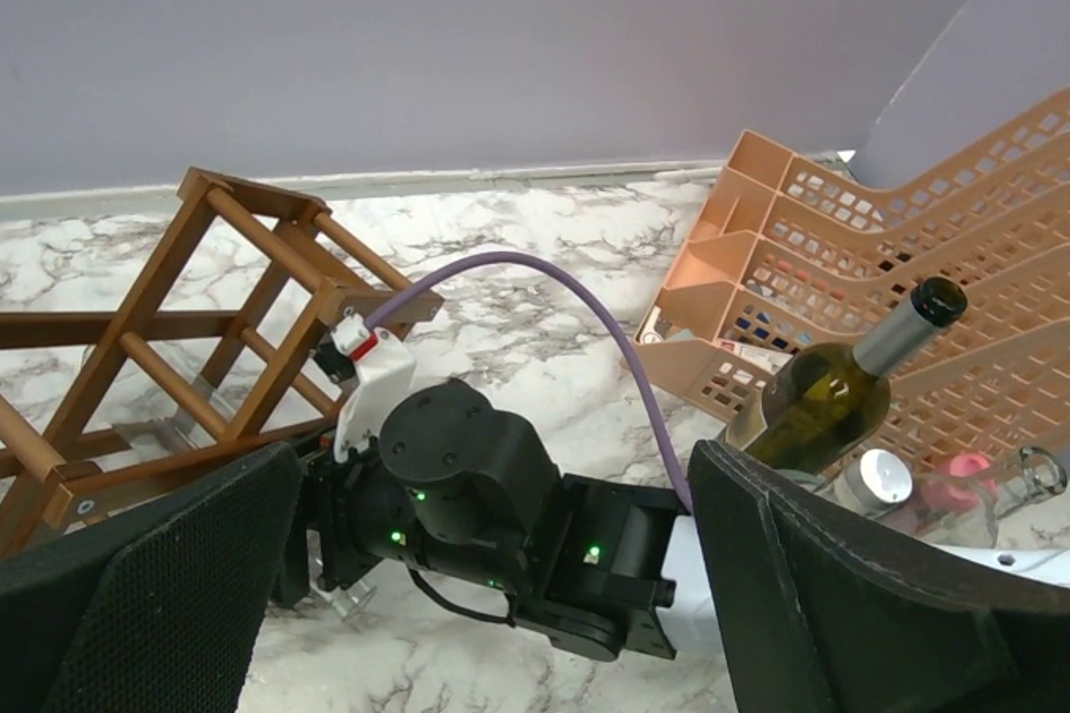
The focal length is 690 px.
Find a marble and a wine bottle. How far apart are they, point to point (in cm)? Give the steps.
Marble: pixel (400, 672), depth ≈ 49.0 cm
Wine bottle: pixel (814, 411), depth ≈ 46.2 cm
Offset across the image ≈ 34.2 cm
Depth offset = 49.0 - 46.2 = 2.8 cm
Straight-line distance = sqrt(offset across the image^2 + depth offset^2) = sqrt(34.2^2 + 2.8^2) = 34.3 cm
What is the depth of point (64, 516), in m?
0.287
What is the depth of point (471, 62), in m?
0.670
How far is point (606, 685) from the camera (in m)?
0.515
